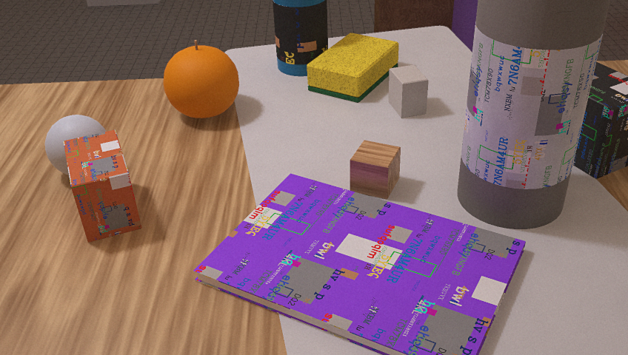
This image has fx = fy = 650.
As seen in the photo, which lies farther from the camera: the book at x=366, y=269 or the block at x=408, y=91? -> The block.
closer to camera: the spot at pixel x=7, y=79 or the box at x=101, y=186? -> The box at x=101, y=186.
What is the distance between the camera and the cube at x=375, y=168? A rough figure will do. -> 552 millimetres.
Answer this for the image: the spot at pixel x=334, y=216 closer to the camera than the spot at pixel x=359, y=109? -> Yes.
